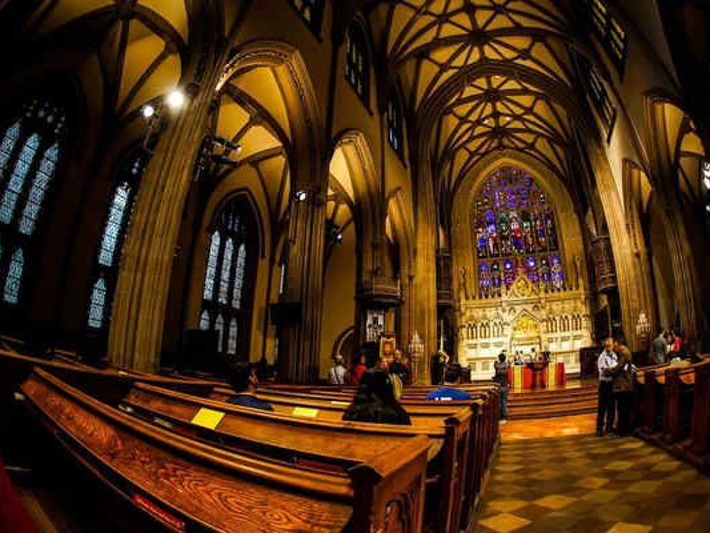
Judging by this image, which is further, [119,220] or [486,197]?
[486,197]

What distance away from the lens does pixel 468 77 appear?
62.7ft

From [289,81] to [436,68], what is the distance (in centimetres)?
1104

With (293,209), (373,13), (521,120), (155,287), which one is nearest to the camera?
(155,287)

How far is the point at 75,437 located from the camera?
154cm

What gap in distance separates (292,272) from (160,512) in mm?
8943

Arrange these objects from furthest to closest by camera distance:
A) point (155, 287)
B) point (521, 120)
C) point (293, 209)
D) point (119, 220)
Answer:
point (521, 120) > point (119, 220) > point (293, 209) > point (155, 287)

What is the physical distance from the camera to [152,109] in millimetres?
6382

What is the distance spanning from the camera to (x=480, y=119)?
2277 cm

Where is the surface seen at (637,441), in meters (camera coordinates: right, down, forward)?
(3.39, 2.11, 4.75)

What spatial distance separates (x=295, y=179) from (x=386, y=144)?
6.03 meters

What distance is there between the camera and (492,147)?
83.8ft

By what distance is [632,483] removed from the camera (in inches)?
121

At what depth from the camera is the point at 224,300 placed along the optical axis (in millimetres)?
16629

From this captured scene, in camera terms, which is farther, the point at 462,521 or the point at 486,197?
the point at 486,197

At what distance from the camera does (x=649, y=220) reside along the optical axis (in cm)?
1590

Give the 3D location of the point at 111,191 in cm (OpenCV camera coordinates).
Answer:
(-783, -242, 1235)

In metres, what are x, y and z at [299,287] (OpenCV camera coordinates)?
(-1.41, 0.52, 9.79)

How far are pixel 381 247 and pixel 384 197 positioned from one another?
1.86 metres

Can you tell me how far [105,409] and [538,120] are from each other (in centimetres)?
2472

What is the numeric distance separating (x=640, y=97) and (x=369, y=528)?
13790mm

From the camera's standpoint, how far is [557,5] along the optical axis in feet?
46.5

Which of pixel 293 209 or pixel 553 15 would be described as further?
pixel 553 15
